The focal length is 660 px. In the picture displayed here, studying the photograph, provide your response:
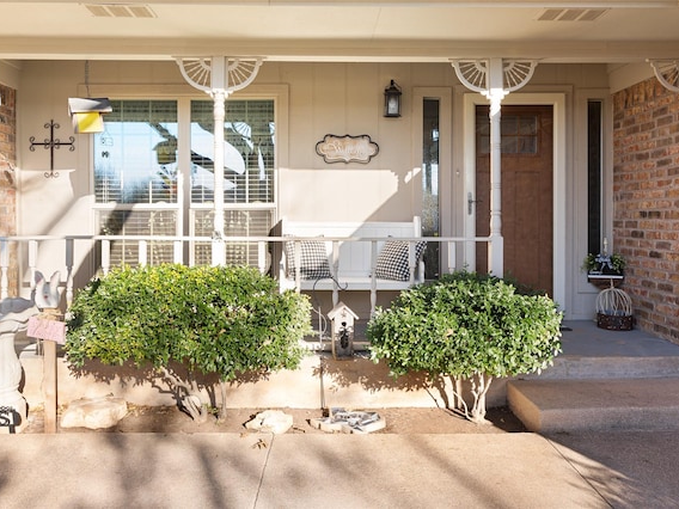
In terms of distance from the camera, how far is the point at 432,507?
10.5 feet

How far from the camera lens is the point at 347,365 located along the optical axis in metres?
4.86

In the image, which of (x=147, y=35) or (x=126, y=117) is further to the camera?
(x=126, y=117)

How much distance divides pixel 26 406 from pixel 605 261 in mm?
5034

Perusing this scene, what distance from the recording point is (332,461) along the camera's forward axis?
3.77 meters

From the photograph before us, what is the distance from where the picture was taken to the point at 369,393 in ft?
16.0

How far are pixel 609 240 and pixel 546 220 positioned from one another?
24.3 inches

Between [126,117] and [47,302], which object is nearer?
[47,302]

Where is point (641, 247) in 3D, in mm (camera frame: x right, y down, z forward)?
(2683, -58, 5935)

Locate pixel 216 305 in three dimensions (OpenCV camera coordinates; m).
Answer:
(-0.81, 0.34, 4.38)

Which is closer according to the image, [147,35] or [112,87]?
[147,35]

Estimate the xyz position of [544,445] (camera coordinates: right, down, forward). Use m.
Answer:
(1.23, 1.14, 3.99)

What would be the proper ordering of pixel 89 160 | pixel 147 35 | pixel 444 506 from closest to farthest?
pixel 444 506
pixel 147 35
pixel 89 160

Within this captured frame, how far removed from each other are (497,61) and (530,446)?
2913mm

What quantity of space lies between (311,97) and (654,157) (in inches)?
122

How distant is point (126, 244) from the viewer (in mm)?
6380

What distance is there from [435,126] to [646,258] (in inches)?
88.0

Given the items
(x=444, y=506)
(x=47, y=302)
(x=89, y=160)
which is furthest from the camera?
(x=89, y=160)

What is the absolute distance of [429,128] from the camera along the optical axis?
20.9 feet

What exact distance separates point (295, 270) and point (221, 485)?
224 cm

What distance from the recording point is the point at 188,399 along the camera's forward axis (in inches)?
181

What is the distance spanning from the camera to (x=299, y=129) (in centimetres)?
632

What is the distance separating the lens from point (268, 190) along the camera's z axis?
6361 mm
